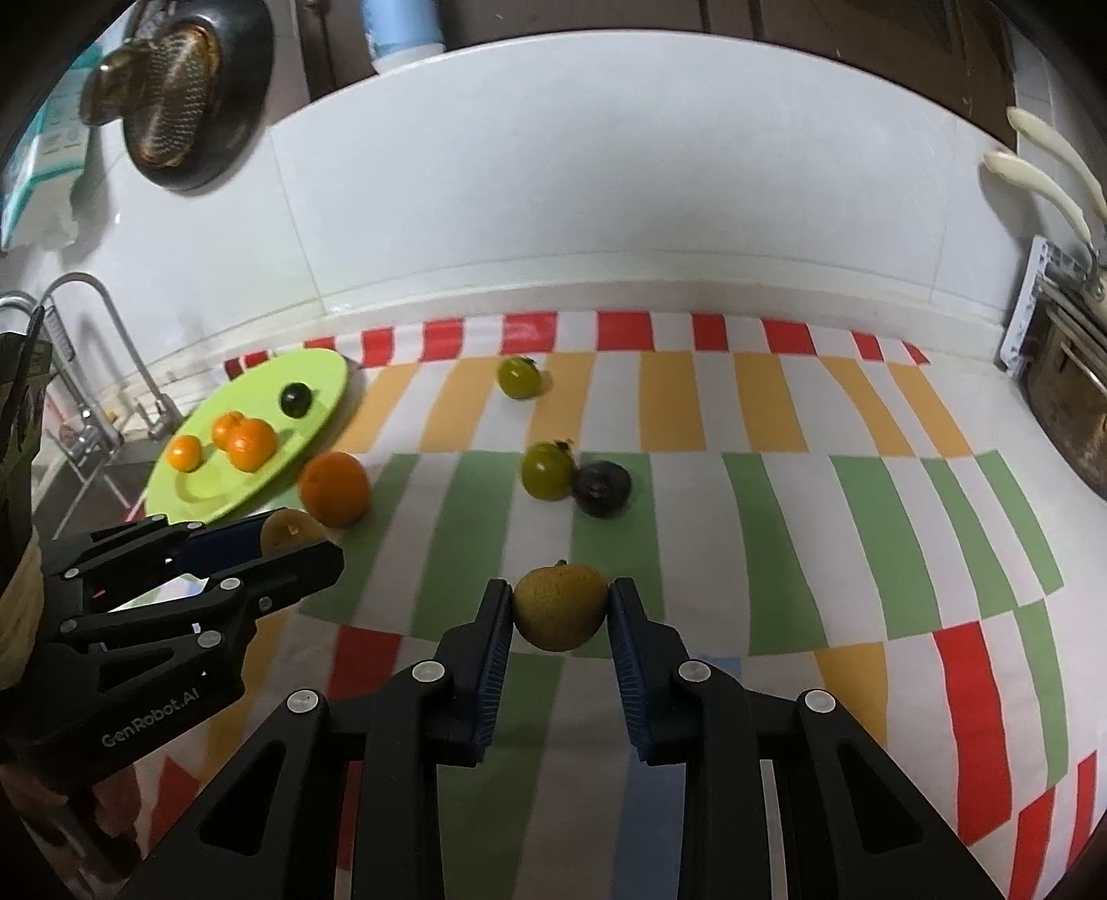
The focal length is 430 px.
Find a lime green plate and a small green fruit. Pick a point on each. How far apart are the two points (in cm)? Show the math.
Lime green plate: pixel (201, 495), depth ~ 24.2 cm
Small green fruit: pixel (520, 379), depth ~ 26.1 cm
Gap across the image ~ 26.3 cm
Depth gap = 26.1 - 24.2 = 1.9 cm
Total distance = sqrt(gap across the image**2 + depth gap**2) = sqrt(26.3**2 + 1.9**2) = 26.4 cm
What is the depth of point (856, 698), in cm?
12.1
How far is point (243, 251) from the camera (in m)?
0.29
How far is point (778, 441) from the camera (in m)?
0.22
